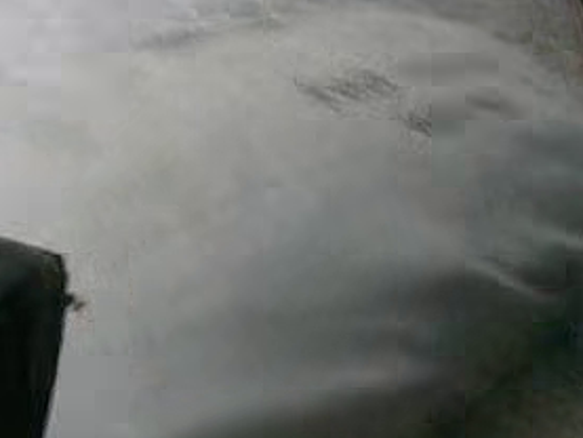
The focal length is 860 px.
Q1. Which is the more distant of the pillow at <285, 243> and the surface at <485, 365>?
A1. the surface at <485, 365>

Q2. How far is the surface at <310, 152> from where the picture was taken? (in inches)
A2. 17.8 in

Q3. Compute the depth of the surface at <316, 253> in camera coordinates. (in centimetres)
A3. 41.3 cm

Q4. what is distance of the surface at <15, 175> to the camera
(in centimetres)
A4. 40.7 cm

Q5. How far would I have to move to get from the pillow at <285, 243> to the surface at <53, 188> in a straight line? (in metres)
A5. 0.113 m

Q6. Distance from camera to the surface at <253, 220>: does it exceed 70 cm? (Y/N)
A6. N

